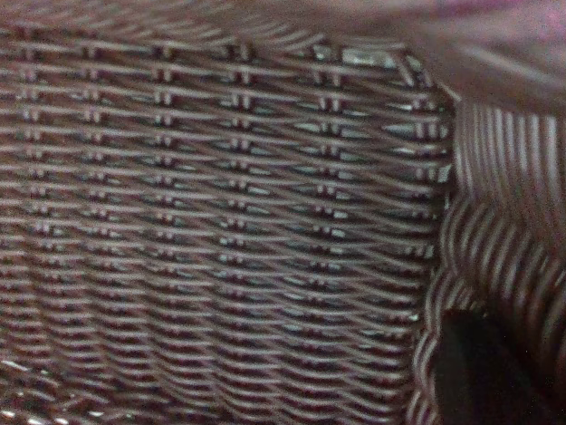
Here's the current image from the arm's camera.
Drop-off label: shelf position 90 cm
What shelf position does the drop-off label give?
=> 90 cm
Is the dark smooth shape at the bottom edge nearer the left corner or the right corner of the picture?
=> Right
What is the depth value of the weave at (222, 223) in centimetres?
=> 17.7 centimetres
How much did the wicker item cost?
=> Can't tell from the photo.
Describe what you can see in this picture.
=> The view is a slightly blurry close-up of brown wicker, with thin horizontal strands woven around upright ones. Small pale gaps show through, mostly toward the top, and the wicker curves around at the right. A dark, smooth shape sticks up in the bottom right corner.
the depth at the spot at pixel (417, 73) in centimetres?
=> 15.1 centimetres
